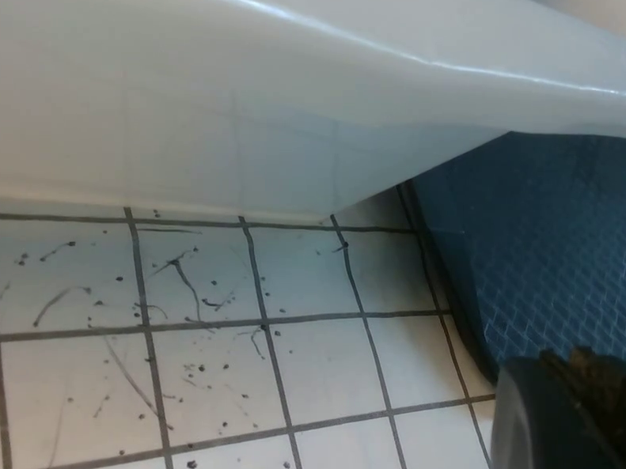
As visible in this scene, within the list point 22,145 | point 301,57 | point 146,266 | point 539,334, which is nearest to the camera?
point 301,57

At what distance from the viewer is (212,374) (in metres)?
0.25

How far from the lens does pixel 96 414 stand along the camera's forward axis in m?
0.22

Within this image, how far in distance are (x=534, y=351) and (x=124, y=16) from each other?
296 millimetres

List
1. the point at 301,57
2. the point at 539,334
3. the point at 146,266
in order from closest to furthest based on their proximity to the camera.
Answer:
the point at 301,57 → the point at 146,266 → the point at 539,334

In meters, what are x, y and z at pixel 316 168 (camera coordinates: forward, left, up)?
(0.248, -0.001, 0.023)

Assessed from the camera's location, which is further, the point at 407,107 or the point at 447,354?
the point at 447,354

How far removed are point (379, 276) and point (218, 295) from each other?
8.4cm

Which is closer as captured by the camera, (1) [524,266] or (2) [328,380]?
(2) [328,380]

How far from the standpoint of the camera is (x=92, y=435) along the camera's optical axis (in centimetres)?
21.9

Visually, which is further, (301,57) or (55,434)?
(55,434)

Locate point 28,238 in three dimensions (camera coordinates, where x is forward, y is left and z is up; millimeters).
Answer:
(234, 94, -1)

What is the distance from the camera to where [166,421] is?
23.4 cm

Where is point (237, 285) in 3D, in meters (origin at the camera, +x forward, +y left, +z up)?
(0.275, 0.029, -0.020)

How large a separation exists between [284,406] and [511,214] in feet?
0.66

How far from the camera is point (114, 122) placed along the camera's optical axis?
18.2cm

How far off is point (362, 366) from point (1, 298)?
0.464 ft

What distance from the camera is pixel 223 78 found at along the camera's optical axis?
137 mm

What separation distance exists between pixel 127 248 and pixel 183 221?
26 millimetres

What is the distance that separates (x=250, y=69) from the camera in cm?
13.5

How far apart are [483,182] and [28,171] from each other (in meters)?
0.26

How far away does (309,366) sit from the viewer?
0.910ft

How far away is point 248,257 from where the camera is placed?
284mm
